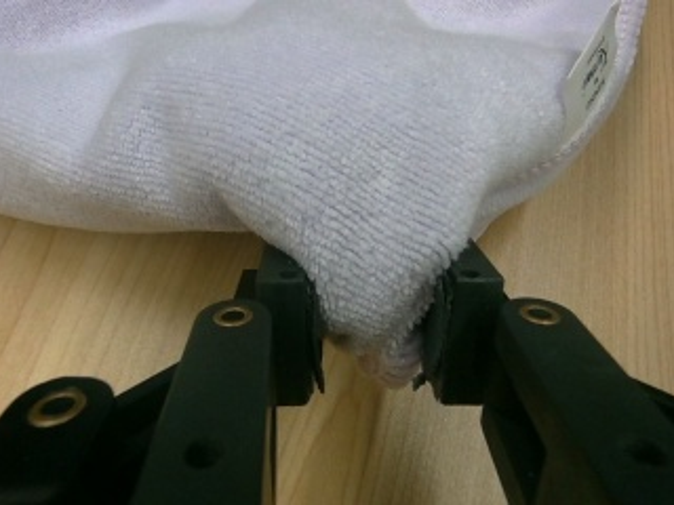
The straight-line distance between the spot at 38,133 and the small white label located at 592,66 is one hundred twenty-five millimetres.
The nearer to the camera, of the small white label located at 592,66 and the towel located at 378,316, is the towel.
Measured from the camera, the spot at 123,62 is one hundred seven millimetres away.
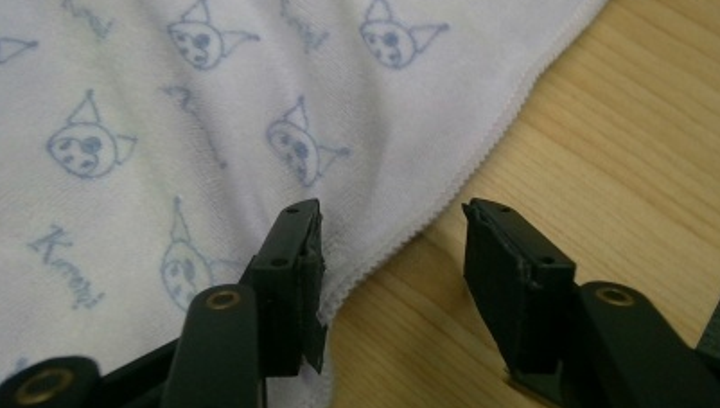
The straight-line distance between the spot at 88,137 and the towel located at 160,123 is twenty-seven millimetres.
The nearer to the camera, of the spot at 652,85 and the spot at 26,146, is the spot at 26,146.
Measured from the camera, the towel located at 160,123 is one hundred thirty-two millimetres away.
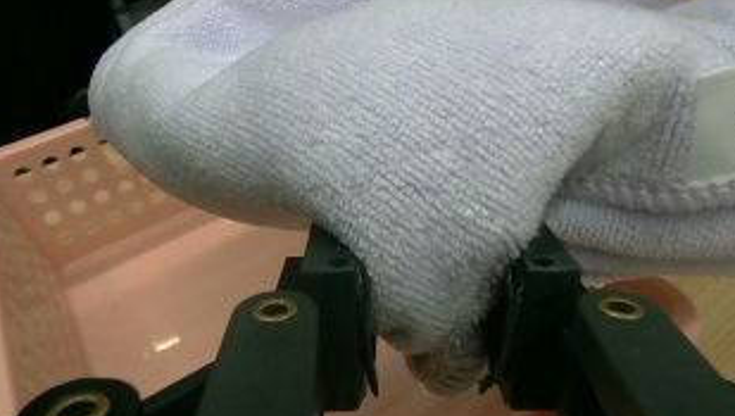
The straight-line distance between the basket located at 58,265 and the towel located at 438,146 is three hundred seventeen millimetres.
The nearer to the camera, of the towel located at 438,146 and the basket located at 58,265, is the towel.
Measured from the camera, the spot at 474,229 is eighty-four millimetres away.
